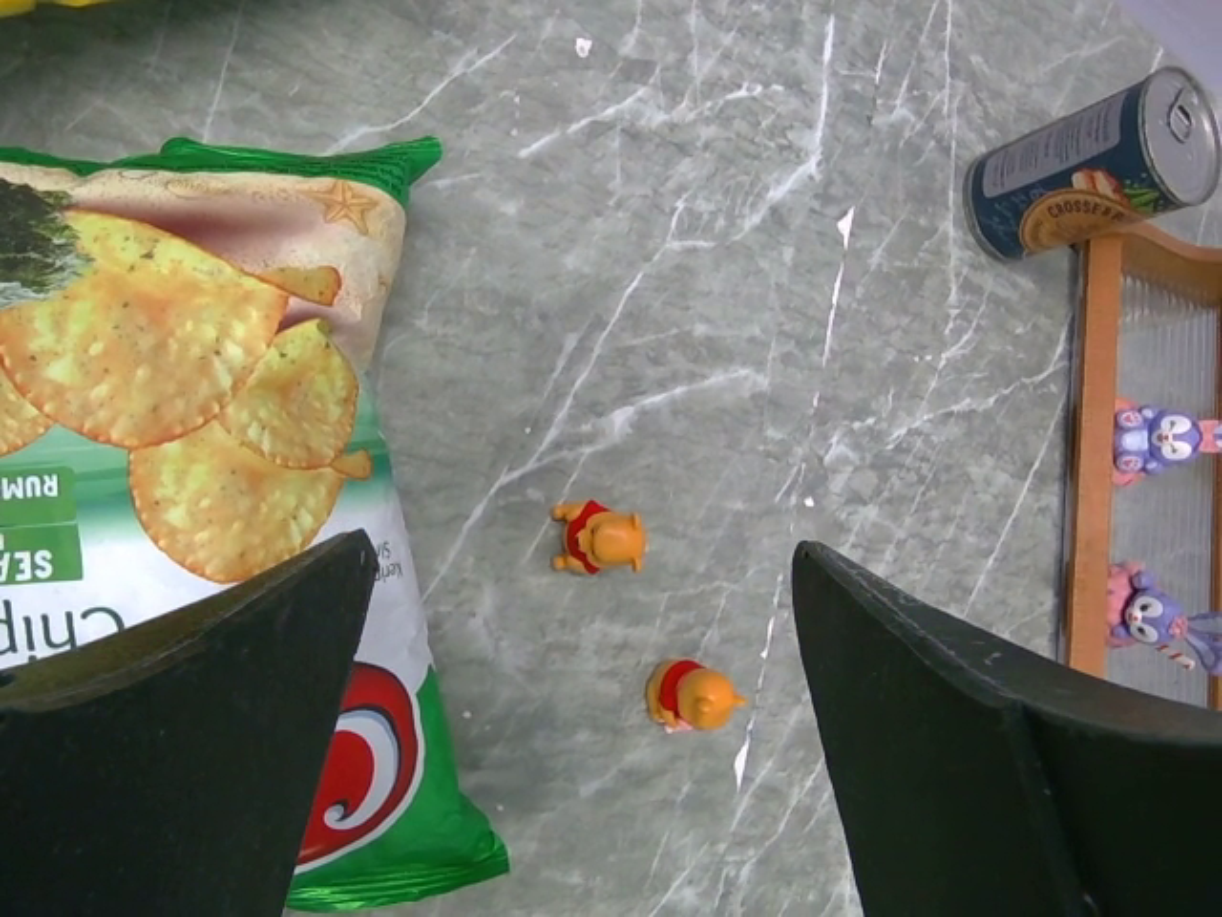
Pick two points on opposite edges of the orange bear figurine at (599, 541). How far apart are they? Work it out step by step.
Actual size ~ 2.7 cm
Edge pixels: (599, 505), (599, 568)
Size in the image = 568 - 505 = 63 px
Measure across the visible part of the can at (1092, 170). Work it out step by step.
Actual size ~ 6.7 cm
Edge pixels: (1067, 118), (1118, 224)
Size in the image = sqrt((1118 - 1067)**2 + (224 - 118)**2) = 118 px
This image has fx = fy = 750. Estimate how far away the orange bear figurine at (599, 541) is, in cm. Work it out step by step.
Distance from the camera = focal length * actual size / size in the image = 750 * 2.7 / 63 = 32.1 cm
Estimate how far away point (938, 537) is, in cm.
44.9
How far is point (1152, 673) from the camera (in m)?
0.54
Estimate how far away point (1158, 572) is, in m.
0.55
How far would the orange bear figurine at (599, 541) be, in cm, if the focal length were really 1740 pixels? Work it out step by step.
Distance from the camera = focal length * actual size / size in the image = 1740 * 2.7 / 63 = 74.6 cm
